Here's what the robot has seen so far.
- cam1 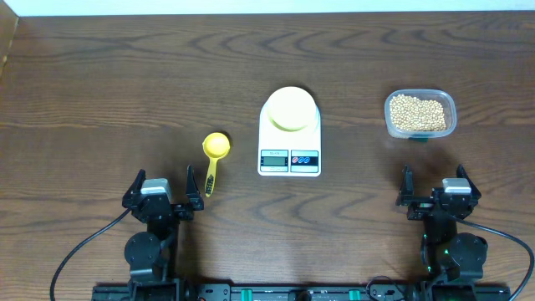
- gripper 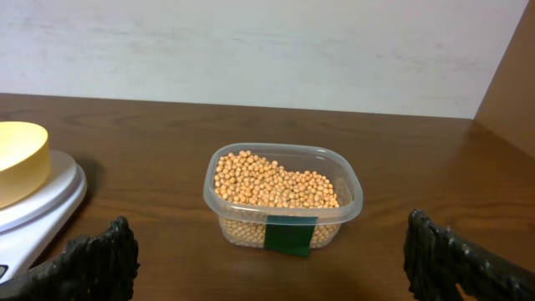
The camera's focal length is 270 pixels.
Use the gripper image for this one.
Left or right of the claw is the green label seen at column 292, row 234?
right

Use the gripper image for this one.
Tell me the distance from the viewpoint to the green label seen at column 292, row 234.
roughly 26.7cm

